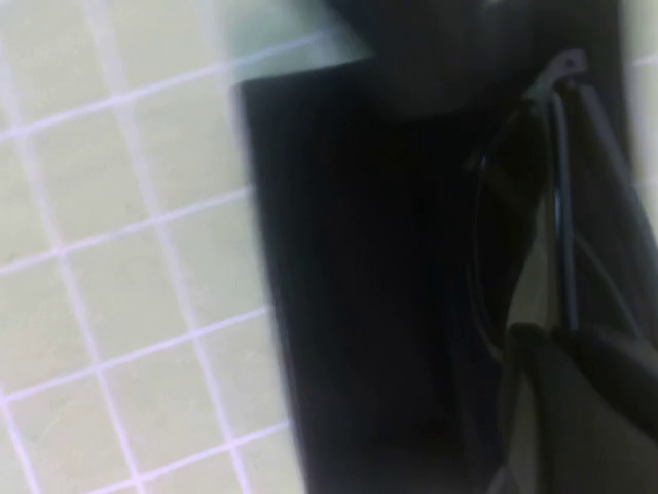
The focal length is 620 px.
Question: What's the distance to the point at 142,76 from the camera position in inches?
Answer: Roughly 9.5 inches from the viewpoint.

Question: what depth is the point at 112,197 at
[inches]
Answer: The point at 112,197 sits about 9.6 inches away.

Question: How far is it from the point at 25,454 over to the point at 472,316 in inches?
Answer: They're about 7.3 inches apart.

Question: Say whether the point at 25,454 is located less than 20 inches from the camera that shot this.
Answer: Yes.

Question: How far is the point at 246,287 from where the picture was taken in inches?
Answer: I'd estimate 9.9 inches.

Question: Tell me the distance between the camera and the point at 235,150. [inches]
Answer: Estimated at 9.7 inches.

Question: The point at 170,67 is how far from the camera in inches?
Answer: About 9.5 inches from the camera.

